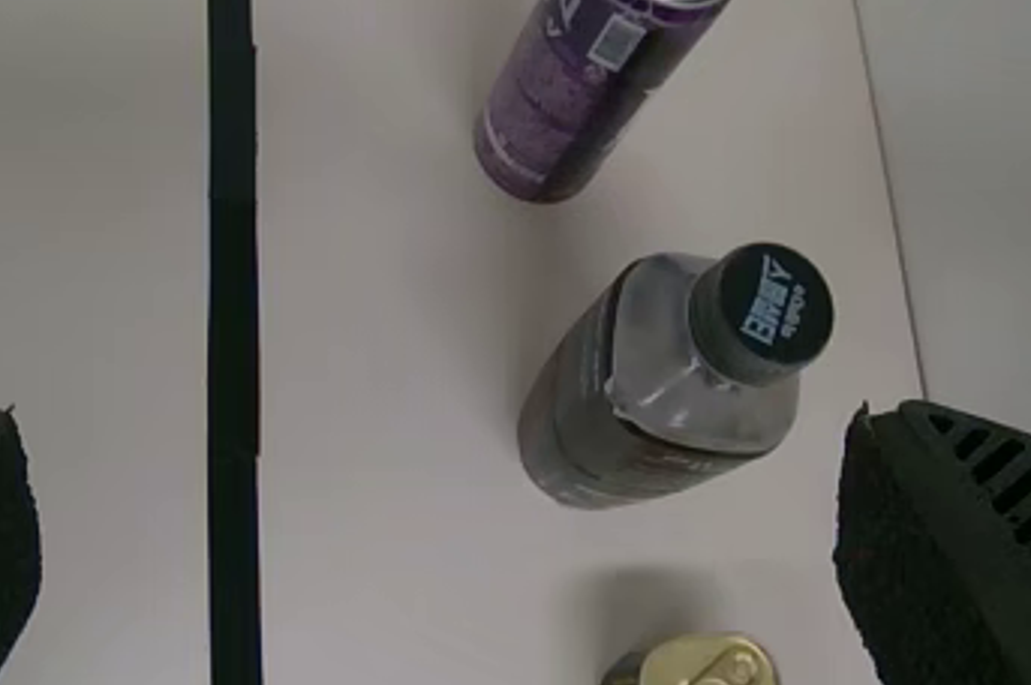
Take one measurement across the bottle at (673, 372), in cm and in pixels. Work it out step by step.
True span ≈ 7.2 cm
Edge pixels: (631, 267), (714, 473)
Span in the image = √((714 − 631)² + (473 − 267)²) = 222 px
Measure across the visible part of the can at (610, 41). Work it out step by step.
True span ≈ 5.2 cm
Edge pixels: (539, 3), (669, 72)
Span in the image = √((669 − 539)² + (72 − 3)²) = 147 px
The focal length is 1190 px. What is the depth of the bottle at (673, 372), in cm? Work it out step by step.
Distance = focal length × true span ÷ span in the image = 1190 × 7.2 ÷ 222 = 38.6 cm
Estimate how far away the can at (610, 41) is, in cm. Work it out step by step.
Distance = focal length × true span ÷ span in the image = 1190 × 5.2 ÷ 147 = 42.1 cm
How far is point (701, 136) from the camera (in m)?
0.55
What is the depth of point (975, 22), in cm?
52.0
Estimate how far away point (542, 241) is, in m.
0.51
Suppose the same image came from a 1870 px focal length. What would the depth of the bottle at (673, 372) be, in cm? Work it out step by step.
Distance = focal length × true span ÷ span in the image = 1870 × 7.2 ÷ 222 = 60.6 cm
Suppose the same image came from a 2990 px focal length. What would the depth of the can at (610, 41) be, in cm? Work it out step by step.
Distance = focal length × true span ÷ span in the image = 2990 × 5.2 ÷ 147 = 105.8 cm
